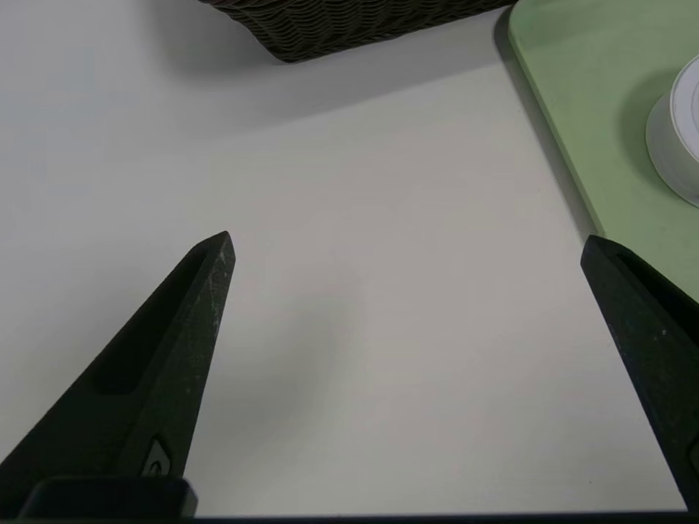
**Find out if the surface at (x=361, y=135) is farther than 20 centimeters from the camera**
yes

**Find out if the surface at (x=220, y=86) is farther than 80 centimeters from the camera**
no

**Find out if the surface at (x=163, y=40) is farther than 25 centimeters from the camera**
yes

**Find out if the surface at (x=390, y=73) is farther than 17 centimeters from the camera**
yes

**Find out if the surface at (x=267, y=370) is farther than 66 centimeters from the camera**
no

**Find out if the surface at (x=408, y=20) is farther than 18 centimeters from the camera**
yes

